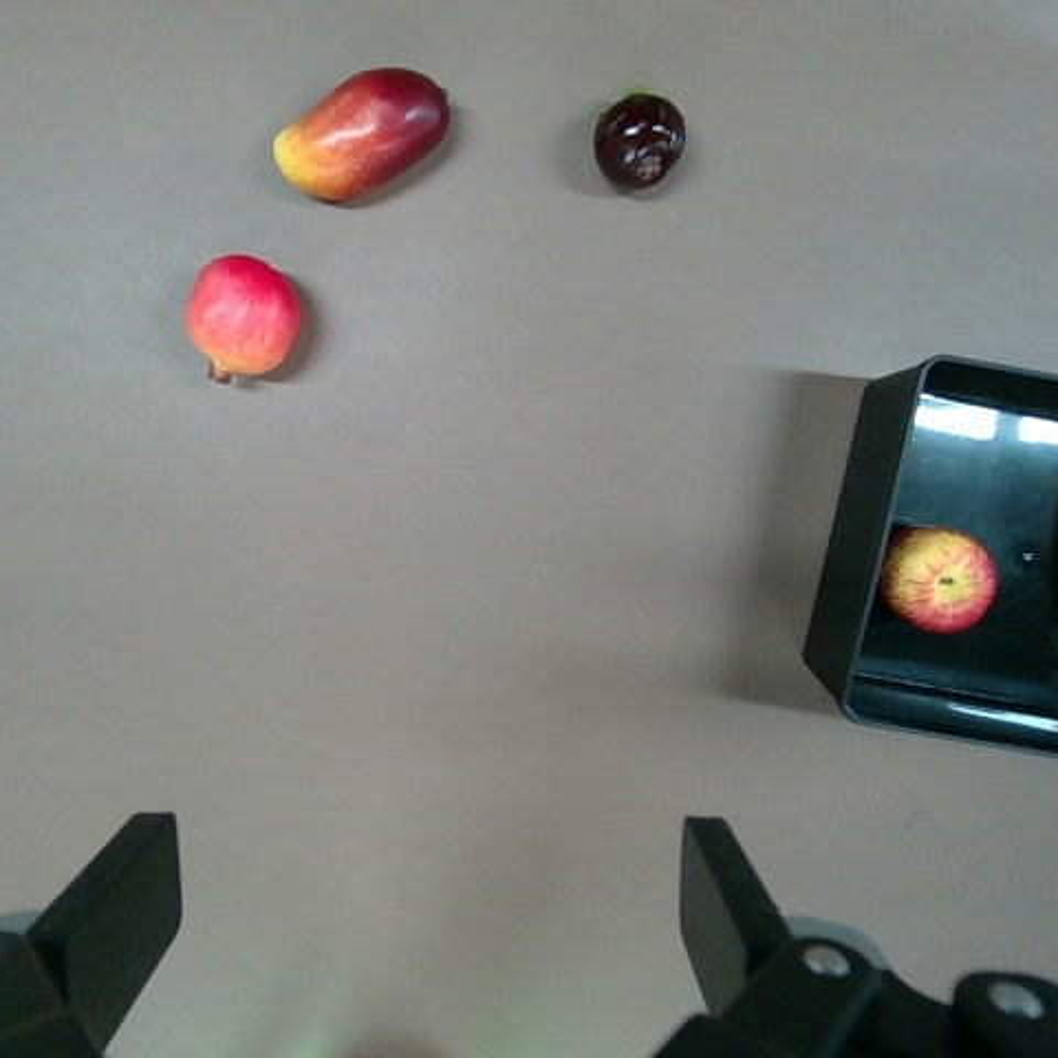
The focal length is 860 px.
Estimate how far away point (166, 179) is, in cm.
61.6
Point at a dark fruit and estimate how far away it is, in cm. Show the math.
Position in the image: (640, 133)
Edge pixels: (604, 174), (673, 106)
Size in pixels = √((673 - 604)² + (174 - 106)²) = 97 px
Actual size ≈ 6.0 cm
Depth = focal length · actual size / size in pixels = 860 · 6.0 / 97 = 53.2 cm
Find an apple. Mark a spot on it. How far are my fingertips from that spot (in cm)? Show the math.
Where the fingertips would meet: pixel (429, 861), depth ≈ 16.4 cm
Apple: pixel (940, 578), depth ≈ 58.0 cm
Forward = object depth - fingertip depth = 58.0 - 16.4 = 41.6 cm
Right of the fingertips ≈ 32.2 cm
Down from the fingertips ≈ -3.5 cm
Straight-line distance = √(forward² + right² + down²) = √(41.6² + 32.2² + (-3.5)²) = 52.7 cm
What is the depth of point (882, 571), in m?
0.605
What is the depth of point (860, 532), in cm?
58.5
